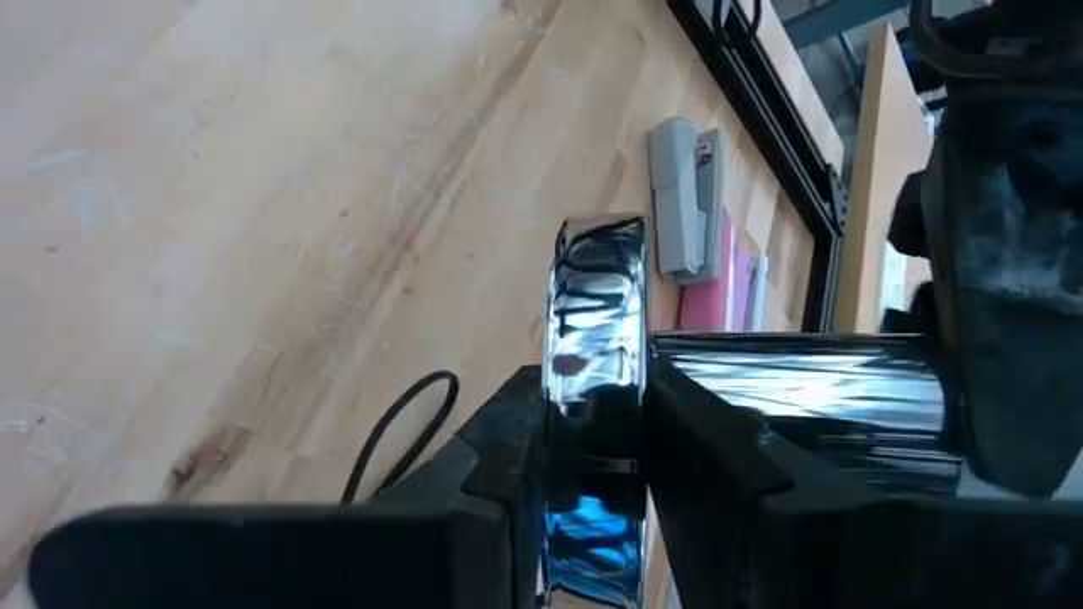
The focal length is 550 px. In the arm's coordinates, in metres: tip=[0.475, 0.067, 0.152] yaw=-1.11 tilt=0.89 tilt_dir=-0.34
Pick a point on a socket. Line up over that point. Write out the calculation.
Socket: pixel (596, 305)
Going straight down, the gripper lands at: (314, 406)
Offset right in the image ~ -0.013 m, after correcting for the viewing angle (in raw pixels, the point is right of the landing spot)
Offset up in the image ~ 0.014 m
Image right, in the arm's axes = (cos(yaw), sin(yaw)) = (cos(-1.11), sin(-1.11)) = (0.445, -0.896)
Image up, in the arm's axes = (-sin(yaw), cos(yaw)) = (0.896, 0.445)
Move = offset right * image right + offset up * image up = -0.013 * (0.445, -0.896) + 0.014 * (0.896, 0.445) = (0.007, 0.018) m
Goal = tip + move = (0.475, 0.067) + (0.007, 0.018) = (0.482, 0.085) m
Distance to move = sqrt(0.007**2 + 0.018**2) = 0.019 m
Already lined up (within 0.02 m)? 0.019 < 0.02, so yes
